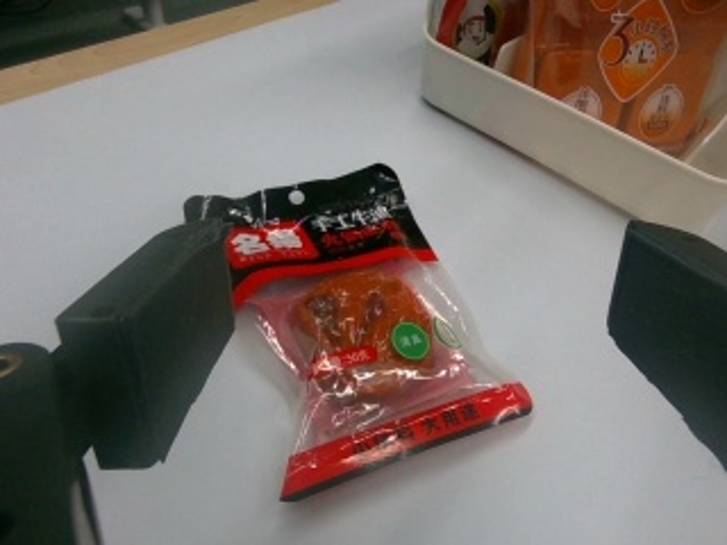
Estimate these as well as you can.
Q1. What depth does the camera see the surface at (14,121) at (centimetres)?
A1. 30.1 cm

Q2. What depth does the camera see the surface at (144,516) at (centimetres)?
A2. 17.2 cm

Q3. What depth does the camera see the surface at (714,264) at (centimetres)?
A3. 7.8 cm

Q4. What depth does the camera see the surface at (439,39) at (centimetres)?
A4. 32.5 cm

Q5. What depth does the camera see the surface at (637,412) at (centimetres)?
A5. 21.8 cm

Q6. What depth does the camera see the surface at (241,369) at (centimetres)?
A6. 21.2 cm

